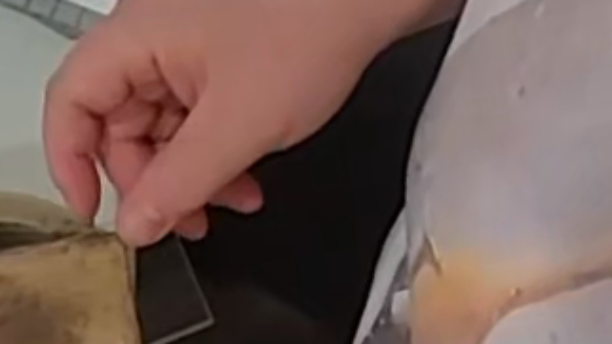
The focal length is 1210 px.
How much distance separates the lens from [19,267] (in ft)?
1.29

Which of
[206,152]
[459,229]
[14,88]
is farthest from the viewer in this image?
[14,88]

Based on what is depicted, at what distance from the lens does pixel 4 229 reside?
1.300 ft

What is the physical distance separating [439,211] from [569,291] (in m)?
0.06

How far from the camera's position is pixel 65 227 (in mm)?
398

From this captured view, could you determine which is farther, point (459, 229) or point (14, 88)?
point (14, 88)

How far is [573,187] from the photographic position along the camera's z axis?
313 mm

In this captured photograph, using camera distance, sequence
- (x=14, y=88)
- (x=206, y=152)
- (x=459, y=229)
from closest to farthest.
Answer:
(x=459, y=229) < (x=206, y=152) < (x=14, y=88)

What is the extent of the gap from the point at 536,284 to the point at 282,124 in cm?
10.3

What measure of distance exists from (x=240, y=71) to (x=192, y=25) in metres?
0.02

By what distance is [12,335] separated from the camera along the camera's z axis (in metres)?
0.38

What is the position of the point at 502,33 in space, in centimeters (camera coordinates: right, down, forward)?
(5.6, -4.0, 34.9)

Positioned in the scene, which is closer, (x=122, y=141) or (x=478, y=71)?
(x=478, y=71)

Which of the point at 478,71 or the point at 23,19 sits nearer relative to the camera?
the point at 478,71

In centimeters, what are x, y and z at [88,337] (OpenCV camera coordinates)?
(-7.0, 5.3, 38.5)

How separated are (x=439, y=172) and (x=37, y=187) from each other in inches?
6.72

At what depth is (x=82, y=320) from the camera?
38.7 cm

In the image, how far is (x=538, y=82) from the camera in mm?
329

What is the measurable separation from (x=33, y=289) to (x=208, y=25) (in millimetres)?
105

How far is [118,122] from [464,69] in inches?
4.52

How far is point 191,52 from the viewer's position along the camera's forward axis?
0.37 meters

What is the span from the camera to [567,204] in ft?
1.03

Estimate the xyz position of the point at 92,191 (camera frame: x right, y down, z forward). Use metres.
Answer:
(-0.070, 0.006, 0.392)
